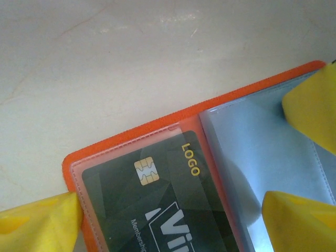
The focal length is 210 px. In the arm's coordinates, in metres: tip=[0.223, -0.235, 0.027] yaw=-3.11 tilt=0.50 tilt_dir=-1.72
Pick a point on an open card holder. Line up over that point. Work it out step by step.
Open card holder: pixel (252, 152)
Spot straight below the gripper: (171, 200)
Error right in the image ~ 0.042 m
Error up in the image ~ 0.021 m
Image right, in the arm's axes = (cos(yaw), sin(yaw)) = (cos(-3.11), sin(-3.11)) = (-1.000, -0.032)
Image up, in the arm's axes = (-sin(yaw), cos(yaw)) = (0.032, -1.000)
Move = error right * image right + error up * image up = 0.042 * (-1.000, -0.032) + 0.021 * (0.032, -1.000) = (-0.041, -0.022) m
Goal = tip + move = (0.223, -0.235) + (-0.041, -0.022) = (0.182, -0.257) m
Length of the move = sqrt((-0.041)**2 + (-0.022)**2) = 0.047 m
Lined up before the move (within 0.02 m)? 0.047 >= 0.02, so no
